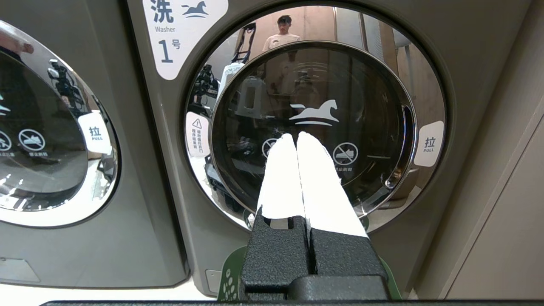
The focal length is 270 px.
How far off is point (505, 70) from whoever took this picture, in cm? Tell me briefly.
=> The range from the camera to point (505, 70) is 52.7 cm.
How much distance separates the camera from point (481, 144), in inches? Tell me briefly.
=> The camera sees point (481, 144) at a depth of 24.2 in.
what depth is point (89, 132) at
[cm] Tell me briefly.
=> From the lens, point (89, 132) is about 61.7 cm away.
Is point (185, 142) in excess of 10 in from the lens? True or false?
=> true
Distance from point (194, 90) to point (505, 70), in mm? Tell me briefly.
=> The actual distance between point (505, 70) and point (194, 90) is close to 589 mm.
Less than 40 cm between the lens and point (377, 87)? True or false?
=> false
